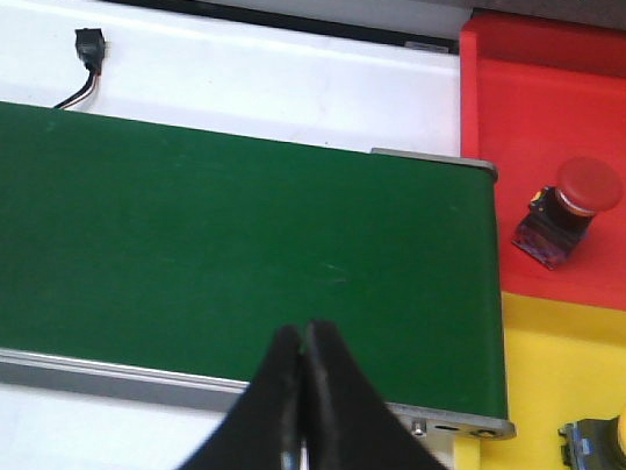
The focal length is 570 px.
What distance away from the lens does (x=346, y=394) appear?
8.6 cm

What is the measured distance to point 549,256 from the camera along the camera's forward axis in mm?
384

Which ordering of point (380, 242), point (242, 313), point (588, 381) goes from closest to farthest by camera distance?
1. point (242, 313)
2. point (380, 242)
3. point (588, 381)

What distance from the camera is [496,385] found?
0.285 m

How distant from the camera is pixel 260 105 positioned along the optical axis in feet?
1.471

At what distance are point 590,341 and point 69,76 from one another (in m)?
0.419

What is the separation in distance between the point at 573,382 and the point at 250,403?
1.072 feet

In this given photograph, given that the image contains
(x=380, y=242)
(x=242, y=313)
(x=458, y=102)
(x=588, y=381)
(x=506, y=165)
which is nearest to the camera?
(x=242, y=313)

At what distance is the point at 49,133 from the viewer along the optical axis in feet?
1.095

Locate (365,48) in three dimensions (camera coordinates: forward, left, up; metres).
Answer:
(0.490, -0.045, 0.161)

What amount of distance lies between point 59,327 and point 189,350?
0.064m

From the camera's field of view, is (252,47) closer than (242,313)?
No

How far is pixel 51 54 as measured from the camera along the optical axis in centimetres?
45.4

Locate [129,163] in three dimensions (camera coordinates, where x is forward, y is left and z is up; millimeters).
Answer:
(329, 106, 41)

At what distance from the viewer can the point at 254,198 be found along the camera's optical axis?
12.79 inches

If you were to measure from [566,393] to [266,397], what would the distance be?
32.0 centimetres

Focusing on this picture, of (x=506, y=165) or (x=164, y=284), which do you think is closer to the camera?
(x=164, y=284)

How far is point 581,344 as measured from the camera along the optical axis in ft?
1.211

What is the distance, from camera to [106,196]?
318 mm

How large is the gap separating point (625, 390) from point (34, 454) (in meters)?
0.343

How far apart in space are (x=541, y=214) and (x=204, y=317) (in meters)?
0.223

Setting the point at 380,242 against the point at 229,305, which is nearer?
the point at 229,305

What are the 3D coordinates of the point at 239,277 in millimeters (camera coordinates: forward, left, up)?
(301, 39, -22)
